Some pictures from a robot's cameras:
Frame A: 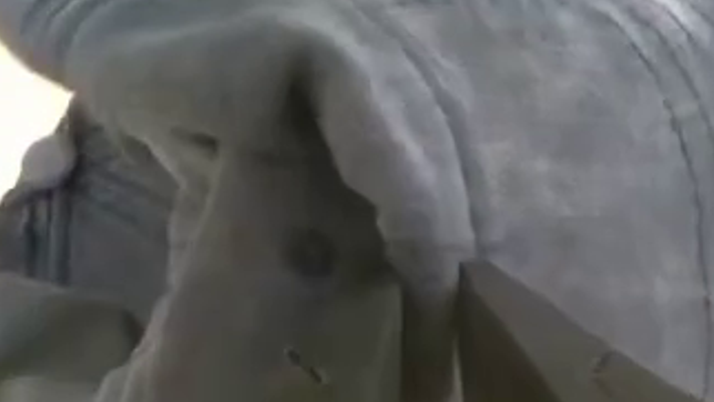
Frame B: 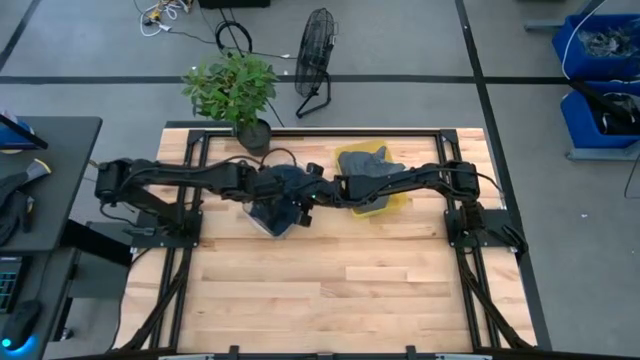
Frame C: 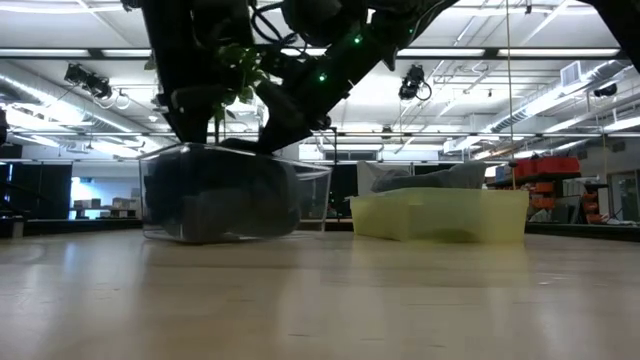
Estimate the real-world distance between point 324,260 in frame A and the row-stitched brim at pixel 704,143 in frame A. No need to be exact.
roughly 7 centimeters
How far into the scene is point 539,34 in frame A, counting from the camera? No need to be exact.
Point 539,34 in frame A sits about 13 centimeters away.
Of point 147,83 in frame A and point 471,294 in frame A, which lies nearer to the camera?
Point 471,294 in frame A.
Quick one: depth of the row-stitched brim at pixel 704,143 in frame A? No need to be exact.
Roughly 13 centimeters.
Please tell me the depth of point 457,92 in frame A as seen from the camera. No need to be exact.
Somewhere near 12 centimeters.
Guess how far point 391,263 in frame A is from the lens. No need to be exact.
Depth: 11 centimeters.
